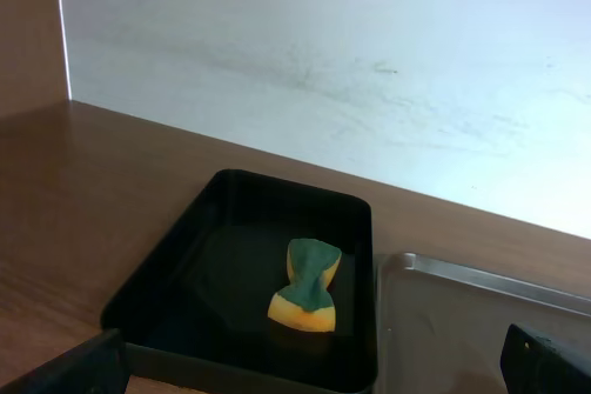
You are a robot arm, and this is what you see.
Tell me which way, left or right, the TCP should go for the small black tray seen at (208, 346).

left

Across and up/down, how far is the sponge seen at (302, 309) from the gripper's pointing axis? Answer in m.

left 0.013 meters, down 0.136 meters

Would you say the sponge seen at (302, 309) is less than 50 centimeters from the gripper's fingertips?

yes

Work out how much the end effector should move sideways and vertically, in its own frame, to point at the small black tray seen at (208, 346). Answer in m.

left 0.084 meters, down 0.148 meters

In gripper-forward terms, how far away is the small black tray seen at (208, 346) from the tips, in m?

0.146 meters

